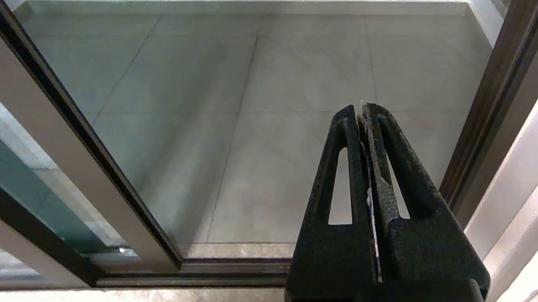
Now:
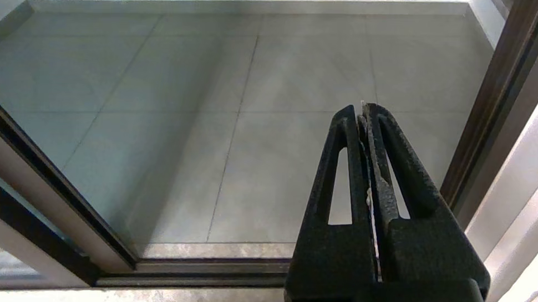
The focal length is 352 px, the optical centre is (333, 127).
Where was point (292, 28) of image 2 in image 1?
[291, 28]
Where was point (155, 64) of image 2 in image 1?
[154, 64]
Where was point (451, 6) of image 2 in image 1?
[450, 6]
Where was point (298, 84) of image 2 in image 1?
[297, 84]
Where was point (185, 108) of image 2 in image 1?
[185, 108]
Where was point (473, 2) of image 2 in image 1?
[472, 2]
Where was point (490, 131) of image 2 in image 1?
[489, 130]
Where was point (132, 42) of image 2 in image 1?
[132, 43]
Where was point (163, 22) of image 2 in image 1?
[163, 23]
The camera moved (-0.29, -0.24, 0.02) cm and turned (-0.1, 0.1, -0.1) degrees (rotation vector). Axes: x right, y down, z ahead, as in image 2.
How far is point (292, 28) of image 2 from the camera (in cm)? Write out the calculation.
Match in image 1: (291, 28)
Lens distortion: small
With the camera's turn undone = (291, 28) rotated by (0.1, -0.1, 0.1) degrees = (291, 27)
Parallax in x = 291 - 292 = -1 px, too small to triangulate
Depth ~ 176.6 cm
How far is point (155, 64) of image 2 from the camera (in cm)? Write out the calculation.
Match in image 1: (154, 64)
Lens distortion: small
With the camera's turn undone = (154, 64) rotated by (0.1, -0.1, 0.1) degrees = (153, 63)
Parallax in x = 153 - 155 = -2 px, too small to triangulate
Depth ~ 159.3 cm
